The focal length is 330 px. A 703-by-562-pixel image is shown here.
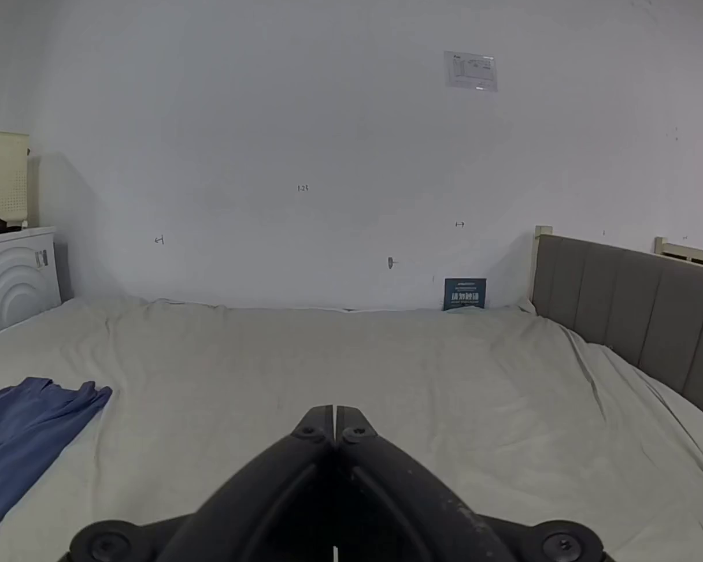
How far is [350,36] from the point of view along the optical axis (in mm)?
1063

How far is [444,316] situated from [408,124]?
28.62 inches

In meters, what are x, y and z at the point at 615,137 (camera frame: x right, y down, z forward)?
(1.248, -0.652, 1.112)

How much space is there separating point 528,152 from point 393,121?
57.2cm

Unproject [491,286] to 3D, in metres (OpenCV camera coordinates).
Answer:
(0.569, 0.027, 1.265)

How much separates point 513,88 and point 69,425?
5.650 ft

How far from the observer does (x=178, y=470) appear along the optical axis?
1.294 ft

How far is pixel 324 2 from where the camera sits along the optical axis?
102.4 centimetres

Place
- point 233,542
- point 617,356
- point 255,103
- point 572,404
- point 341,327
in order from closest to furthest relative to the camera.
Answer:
point 233,542, point 572,404, point 617,356, point 341,327, point 255,103

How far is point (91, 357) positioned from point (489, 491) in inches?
36.26

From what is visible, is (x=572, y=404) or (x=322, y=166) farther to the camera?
(x=322, y=166)

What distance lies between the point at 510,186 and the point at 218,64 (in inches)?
51.02

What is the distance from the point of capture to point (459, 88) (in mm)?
1104

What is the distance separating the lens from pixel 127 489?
33.0 centimetres

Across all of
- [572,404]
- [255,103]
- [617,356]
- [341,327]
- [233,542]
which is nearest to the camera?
[233,542]

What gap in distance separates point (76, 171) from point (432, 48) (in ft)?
5.675

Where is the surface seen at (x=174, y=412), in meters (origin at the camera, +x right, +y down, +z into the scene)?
(-0.328, 0.250, 0.526)

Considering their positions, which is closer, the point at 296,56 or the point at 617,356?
the point at 617,356

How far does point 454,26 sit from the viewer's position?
3.416 ft

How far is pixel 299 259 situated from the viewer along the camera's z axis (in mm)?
1252

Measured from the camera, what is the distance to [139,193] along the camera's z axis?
47.30 inches

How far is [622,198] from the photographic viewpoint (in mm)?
1173
